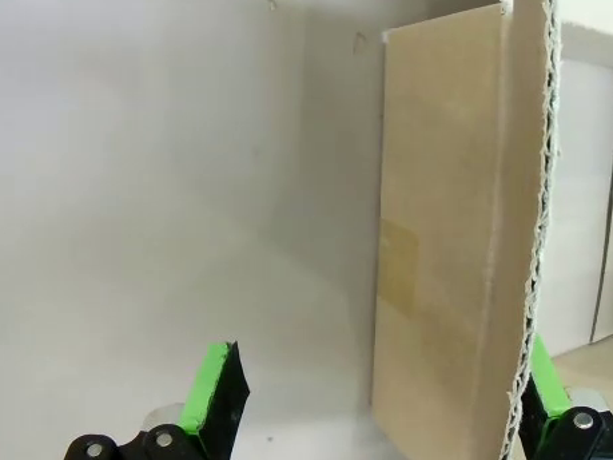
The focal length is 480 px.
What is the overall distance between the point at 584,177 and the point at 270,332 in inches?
10.38

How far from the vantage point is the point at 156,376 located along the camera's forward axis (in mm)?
260

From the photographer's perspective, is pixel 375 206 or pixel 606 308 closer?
pixel 375 206

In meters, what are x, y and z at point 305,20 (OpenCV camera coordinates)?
(-0.002, -0.110, 0.240)

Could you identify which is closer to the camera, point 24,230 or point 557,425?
point 557,425

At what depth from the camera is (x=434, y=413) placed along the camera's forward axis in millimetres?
219

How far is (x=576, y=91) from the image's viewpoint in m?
0.313

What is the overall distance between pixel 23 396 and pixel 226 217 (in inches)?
6.30

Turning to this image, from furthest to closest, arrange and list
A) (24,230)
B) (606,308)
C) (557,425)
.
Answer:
1. (606,308)
2. (24,230)
3. (557,425)

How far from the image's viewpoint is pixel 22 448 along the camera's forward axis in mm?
241

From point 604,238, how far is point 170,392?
35.6 cm

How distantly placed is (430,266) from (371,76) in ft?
0.370

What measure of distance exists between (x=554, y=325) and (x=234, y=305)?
0.867ft

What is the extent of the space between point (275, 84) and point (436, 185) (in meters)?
0.098

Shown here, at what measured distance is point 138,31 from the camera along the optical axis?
214 millimetres

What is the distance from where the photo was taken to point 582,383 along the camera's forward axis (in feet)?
1.070

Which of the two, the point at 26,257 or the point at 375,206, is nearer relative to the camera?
the point at 26,257

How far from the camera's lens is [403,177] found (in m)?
0.243

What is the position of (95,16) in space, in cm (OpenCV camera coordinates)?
(-10.4, -10.1, 20.5)

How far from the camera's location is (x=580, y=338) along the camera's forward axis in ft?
1.242

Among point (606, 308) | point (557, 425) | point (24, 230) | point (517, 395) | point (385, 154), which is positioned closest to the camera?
point (557, 425)

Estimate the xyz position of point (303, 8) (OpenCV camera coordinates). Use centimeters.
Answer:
(-0.2, -11.6, 23.8)

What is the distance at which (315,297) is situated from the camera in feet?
0.924
